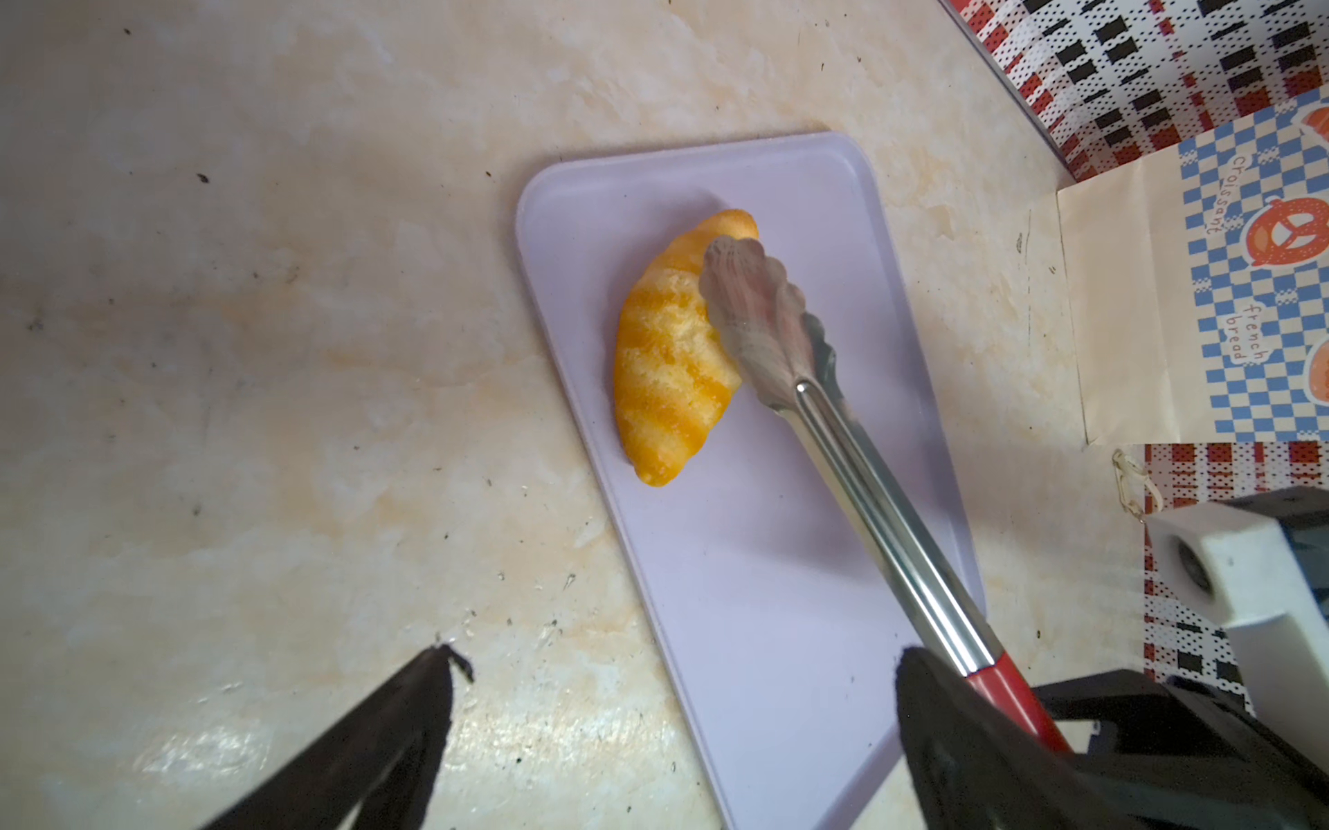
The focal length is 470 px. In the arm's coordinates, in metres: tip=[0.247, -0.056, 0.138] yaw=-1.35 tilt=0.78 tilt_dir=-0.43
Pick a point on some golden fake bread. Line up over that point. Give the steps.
Golden fake bread: pixel (675, 373)
Spot straight below the gripper: (514, 570)
Error right in the image ≈ 0.056 m
Error up in the image ≈ 0.080 m
Image right, in the arm's axes = (cos(yaw), sin(yaw)) = (cos(-1.35), sin(-1.35)) = (0.219, -0.976)
Image up, in the arm's axes = (-sin(yaw), cos(yaw)) = (0.976, 0.219)
Move = error right × image right + error up × image up = 0.056 × (0.219, -0.976) + 0.080 × (0.976, 0.219) = (0.090, -0.037) m
Target = tip + move = (0.247, -0.056) + (0.090, -0.037) = (0.337, -0.093) m
Distance to move = √(0.090² + (-0.037)²) = 0.097 m
Lined up before moving (within 0.02 m)? 0.097 ≥ 0.02, so no
